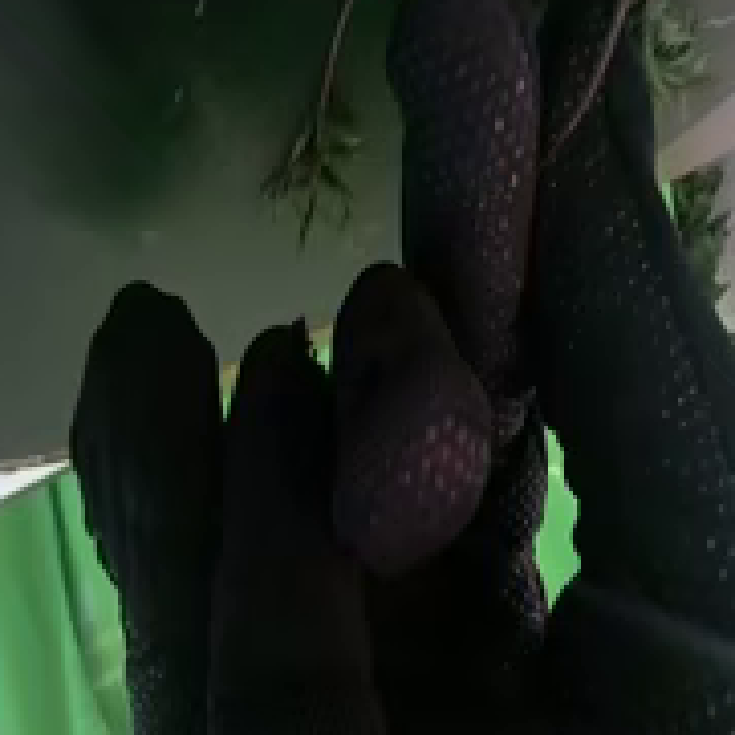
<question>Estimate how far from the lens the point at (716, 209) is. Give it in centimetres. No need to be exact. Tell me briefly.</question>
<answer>The point at (716, 209) sits 252 cm from the camera.</answer>
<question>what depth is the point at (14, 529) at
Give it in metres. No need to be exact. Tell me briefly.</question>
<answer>The distance between the lens and the point at (14, 529) is 1.19 m.</answer>
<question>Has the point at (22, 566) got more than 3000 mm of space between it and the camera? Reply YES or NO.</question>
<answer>NO</answer>
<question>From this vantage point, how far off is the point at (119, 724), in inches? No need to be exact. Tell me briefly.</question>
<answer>From the viewpoint of this photo, the point at (119, 724) is 48 in away.</answer>
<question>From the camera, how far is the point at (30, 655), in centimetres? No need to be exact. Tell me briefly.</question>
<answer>The point at (30, 655) lies at roughly 117 cm from the camera.</answer>
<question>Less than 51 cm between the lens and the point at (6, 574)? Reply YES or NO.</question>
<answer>NO</answer>
